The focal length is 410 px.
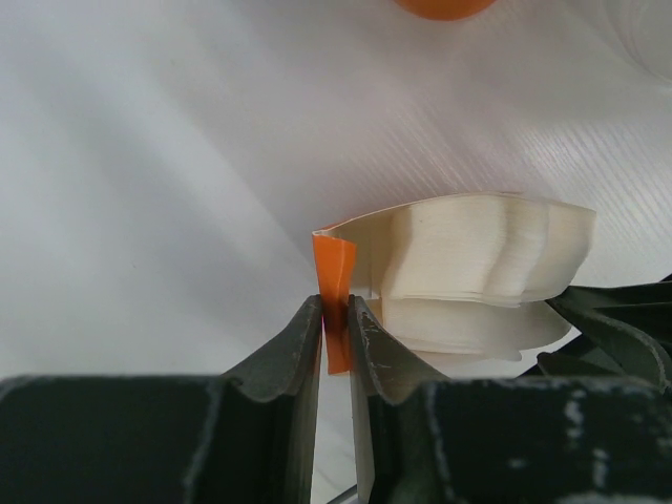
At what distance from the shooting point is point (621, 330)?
158mm

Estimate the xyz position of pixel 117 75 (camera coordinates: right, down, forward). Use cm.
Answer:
(-14.2, -11.5, 26.0)

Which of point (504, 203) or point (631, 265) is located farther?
point (631, 265)

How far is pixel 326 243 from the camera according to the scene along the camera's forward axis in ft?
0.477

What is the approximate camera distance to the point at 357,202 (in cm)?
26.9

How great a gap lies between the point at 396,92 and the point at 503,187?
0.090 meters

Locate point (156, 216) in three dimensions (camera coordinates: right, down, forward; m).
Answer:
(-0.126, -0.026, 0.281)

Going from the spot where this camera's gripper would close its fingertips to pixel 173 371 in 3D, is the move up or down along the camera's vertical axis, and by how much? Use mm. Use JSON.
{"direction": "down", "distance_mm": 71}

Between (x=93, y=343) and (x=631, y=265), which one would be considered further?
(x=93, y=343)

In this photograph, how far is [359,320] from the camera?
0.116 metres

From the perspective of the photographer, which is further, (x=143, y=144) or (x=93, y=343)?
(x=93, y=343)

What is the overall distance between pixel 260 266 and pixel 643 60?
266mm

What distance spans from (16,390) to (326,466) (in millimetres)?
326

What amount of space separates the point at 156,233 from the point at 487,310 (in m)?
0.223

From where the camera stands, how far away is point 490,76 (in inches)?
9.63

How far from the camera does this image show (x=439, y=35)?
241 millimetres

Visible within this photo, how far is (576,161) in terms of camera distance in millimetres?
253

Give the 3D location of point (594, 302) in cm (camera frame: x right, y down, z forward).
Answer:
(12.0, 2.2, 19.1)

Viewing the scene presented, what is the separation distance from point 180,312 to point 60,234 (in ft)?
0.331

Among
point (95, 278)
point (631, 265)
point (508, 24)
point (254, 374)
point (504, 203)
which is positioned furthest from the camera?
point (95, 278)

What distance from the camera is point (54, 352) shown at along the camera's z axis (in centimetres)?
31.5

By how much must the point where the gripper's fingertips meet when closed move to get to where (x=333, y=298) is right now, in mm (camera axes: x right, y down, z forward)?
(0, -3, -7)

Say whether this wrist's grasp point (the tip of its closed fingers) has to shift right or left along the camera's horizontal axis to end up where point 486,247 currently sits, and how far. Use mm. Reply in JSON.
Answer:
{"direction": "right", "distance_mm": 60}

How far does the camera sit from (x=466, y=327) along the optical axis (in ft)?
0.581

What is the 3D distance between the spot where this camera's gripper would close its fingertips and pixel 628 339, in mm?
112

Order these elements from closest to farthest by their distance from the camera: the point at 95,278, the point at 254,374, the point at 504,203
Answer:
the point at 254,374 → the point at 504,203 → the point at 95,278

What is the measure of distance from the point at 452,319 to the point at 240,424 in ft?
0.470
